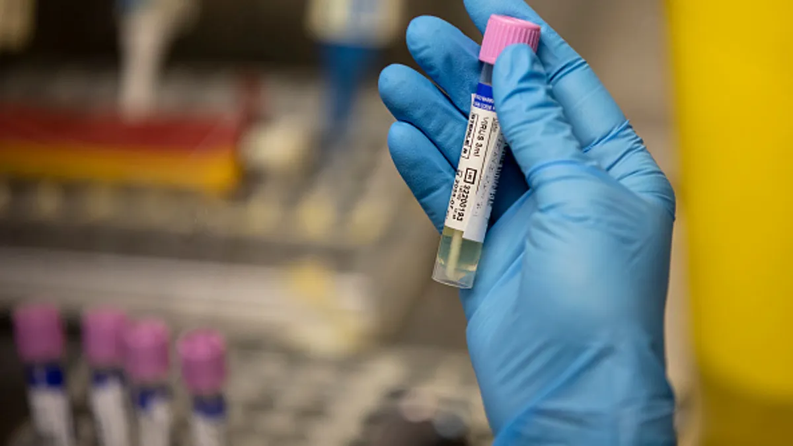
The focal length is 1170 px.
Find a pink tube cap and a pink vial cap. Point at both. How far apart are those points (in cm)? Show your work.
Pink tube cap: pixel (147, 351), depth ≈ 43.7 cm
Pink vial cap: pixel (203, 361), depth ≈ 43.1 cm
Gap across the image ≈ 2.2 cm
Depth gap = 43.7 - 43.1 = 0.6 cm
Distance = sqrt(gap across the image^2 + depth gap^2) = sqrt(2.2^2 + 0.6^2) = 2.3 cm
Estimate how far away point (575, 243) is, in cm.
34.0
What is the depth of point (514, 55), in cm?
34.5
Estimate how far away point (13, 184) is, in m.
0.557
